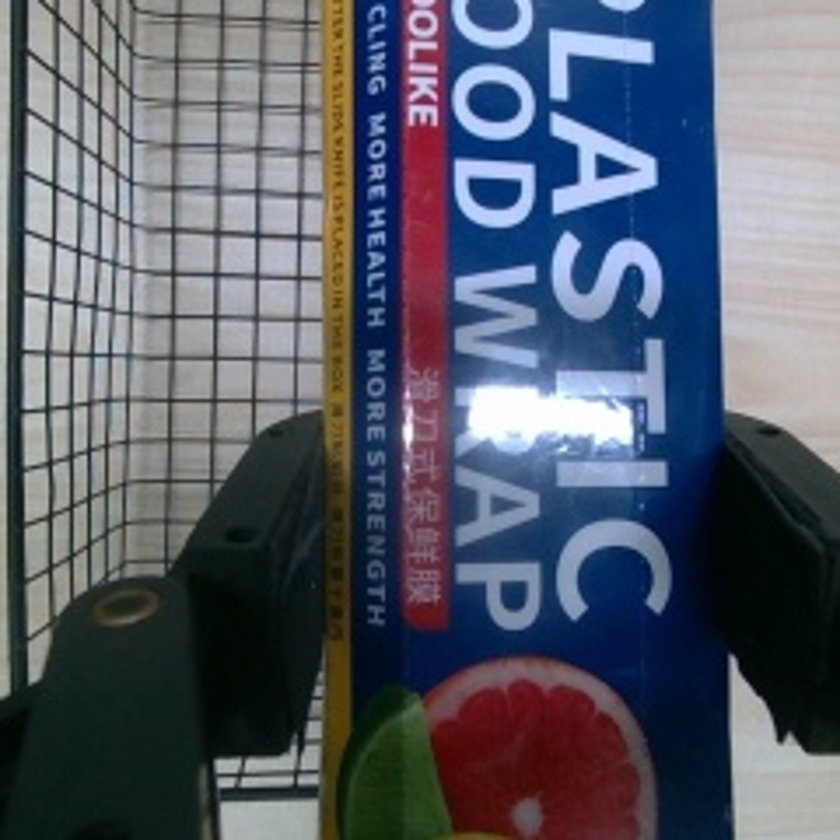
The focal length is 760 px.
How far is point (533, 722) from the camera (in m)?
0.085
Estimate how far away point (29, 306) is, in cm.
23.0
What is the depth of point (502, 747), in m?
0.084
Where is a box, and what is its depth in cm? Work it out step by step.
Location: (530, 659)
Edge pixels: (327, 420), (719, 420)
Size in pixels = 719 - 327 = 392 px
Physical size ≈ 4.8 cm
Depth = focal length * physical size / size in pixels = 760 * 4.8 / 392 = 9.3 cm
